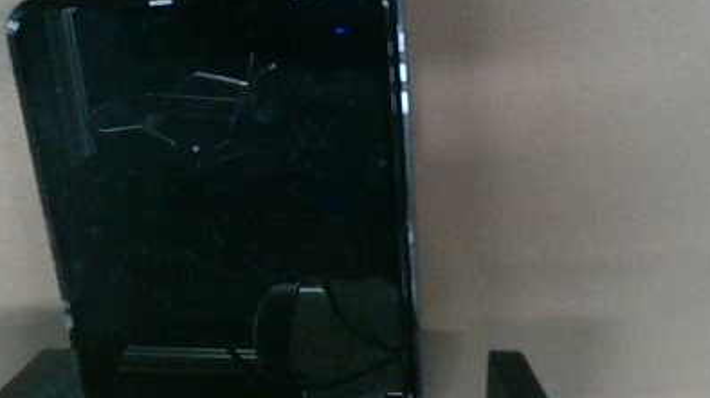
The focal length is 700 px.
What is the Euclidean distance from the gripper fingertips to the phone near (218, 123), in centimetres?
Answer: 7.2
